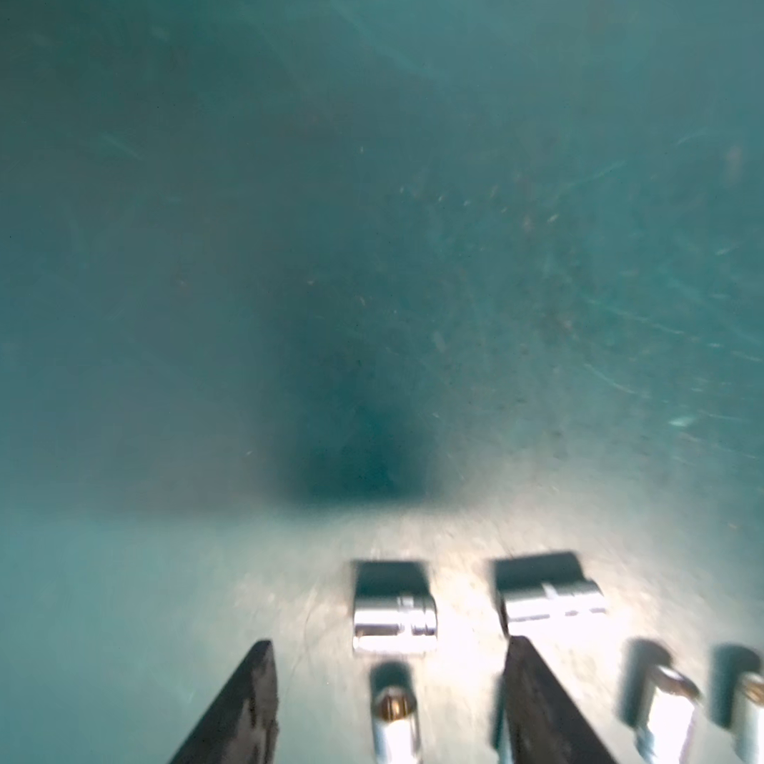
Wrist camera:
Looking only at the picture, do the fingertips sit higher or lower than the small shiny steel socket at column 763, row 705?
higher
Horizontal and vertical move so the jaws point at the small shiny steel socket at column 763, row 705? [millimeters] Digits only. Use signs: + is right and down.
100, 50
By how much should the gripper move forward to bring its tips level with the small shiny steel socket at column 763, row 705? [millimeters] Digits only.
13
